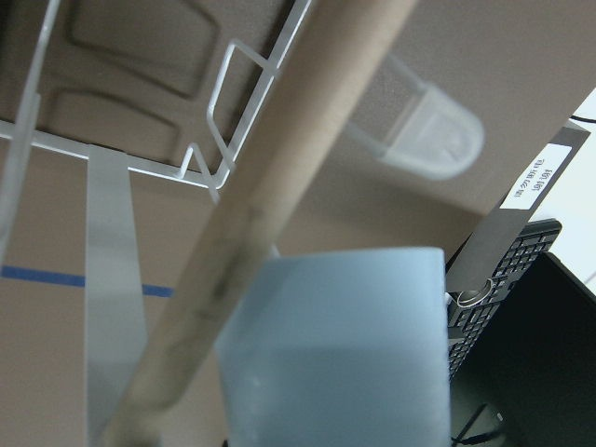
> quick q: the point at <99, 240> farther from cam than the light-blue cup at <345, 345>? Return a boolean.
true
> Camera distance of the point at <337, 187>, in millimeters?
314 millimeters
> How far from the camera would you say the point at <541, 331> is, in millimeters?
415 millimeters
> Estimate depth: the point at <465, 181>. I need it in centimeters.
35.9 centimeters
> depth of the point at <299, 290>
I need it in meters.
0.099 meters
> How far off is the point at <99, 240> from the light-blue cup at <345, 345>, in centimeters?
9.3 centimeters
